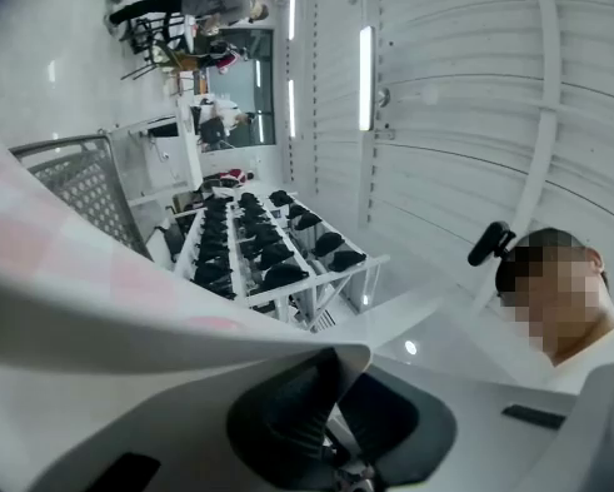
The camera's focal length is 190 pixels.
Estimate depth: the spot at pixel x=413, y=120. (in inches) Estimated at 54.2 in.
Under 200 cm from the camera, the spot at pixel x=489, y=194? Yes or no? Yes
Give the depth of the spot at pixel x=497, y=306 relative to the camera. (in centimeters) I'd estimate 101.8 cm.
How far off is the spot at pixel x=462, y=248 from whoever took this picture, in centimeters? The depth is 126.8 cm.
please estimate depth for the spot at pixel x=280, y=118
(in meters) Around 3.757 m.
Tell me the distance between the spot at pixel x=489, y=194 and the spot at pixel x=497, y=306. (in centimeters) It's about 89.4 cm.
